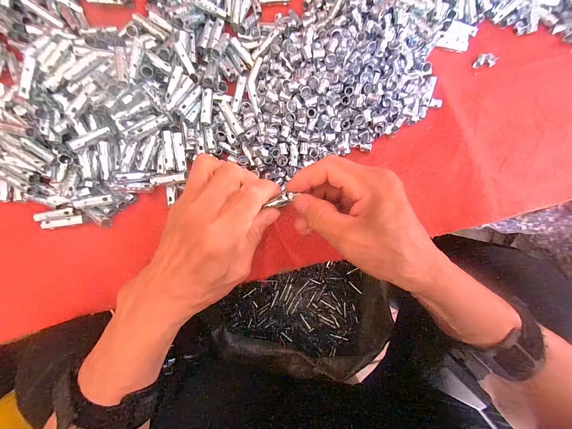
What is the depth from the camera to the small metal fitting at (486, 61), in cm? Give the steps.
Edges: (474, 61), (498, 59)
Physical size parallel to the image plane ≈ 2.9 cm
Apparent size = √((498 - 474)² + (61 - 59)²) = 24 px
Focal length ≈ 250 px
Distance from the camera = focal length × physical size / apparent size = 250 × 2.9 / 24 = 30.2 cm
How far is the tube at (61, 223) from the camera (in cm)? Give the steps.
Edges: (40, 226), (83, 219)
Physical size parallel to the image plane ≈ 4.4 cm
Apparent size = √((83 - 40)² + (226 - 219)²) = 44 px
Distance from the camera = focal length × physical size / apparent size = 250 × 4.4 / 44 = 25.0 cm
